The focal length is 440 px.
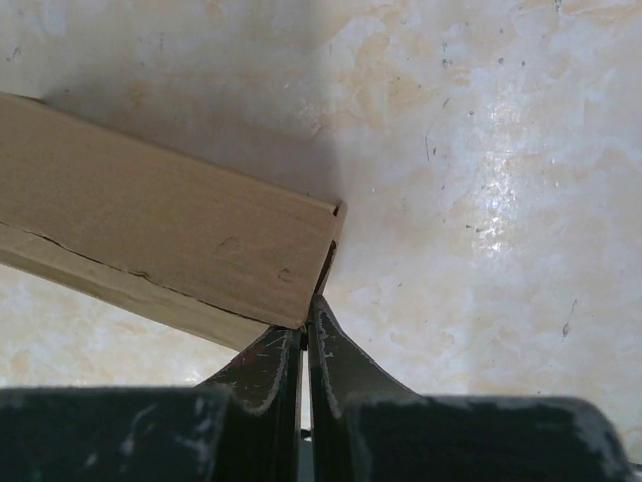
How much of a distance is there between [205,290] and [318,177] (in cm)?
12.2

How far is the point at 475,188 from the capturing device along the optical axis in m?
0.220

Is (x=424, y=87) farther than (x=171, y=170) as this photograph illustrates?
Yes

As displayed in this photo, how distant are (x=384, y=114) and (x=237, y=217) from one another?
115 mm

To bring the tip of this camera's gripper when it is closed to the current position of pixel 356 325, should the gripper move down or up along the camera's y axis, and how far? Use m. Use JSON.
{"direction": "down", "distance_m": 0.028}

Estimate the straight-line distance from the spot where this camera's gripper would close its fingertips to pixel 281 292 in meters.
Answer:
0.027

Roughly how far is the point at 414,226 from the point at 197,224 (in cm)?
13.3

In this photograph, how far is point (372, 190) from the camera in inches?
8.99

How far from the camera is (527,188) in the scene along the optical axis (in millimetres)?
217

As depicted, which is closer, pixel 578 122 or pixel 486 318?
pixel 578 122

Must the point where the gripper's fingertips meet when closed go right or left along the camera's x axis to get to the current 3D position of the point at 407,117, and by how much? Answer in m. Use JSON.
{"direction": "right", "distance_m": 0.048}

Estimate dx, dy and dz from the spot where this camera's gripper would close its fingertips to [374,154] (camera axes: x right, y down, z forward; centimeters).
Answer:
(3.2, -6.6, 7.4)

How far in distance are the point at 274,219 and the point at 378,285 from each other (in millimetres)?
123

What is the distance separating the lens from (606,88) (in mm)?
198

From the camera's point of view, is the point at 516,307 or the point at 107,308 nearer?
the point at 516,307

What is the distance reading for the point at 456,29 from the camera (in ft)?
0.655

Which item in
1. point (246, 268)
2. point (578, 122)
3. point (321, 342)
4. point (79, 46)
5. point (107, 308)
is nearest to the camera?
point (321, 342)

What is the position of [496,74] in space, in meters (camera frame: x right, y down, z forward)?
(0.082, -0.078, 0.203)

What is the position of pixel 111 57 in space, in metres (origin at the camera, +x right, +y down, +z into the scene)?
(-0.110, -0.096, 0.227)

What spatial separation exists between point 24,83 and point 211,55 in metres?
0.111

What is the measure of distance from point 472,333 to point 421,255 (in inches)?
2.18

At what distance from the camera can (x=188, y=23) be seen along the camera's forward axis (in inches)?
8.49

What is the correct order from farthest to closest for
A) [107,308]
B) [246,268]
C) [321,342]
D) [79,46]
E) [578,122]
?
[107,308], [79,46], [578,122], [246,268], [321,342]

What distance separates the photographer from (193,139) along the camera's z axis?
9.20 inches

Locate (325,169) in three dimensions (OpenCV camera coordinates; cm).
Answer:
(0.2, -3.8, 22.8)

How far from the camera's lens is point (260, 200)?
138 millimetres

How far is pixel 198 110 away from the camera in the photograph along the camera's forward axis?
0.229m
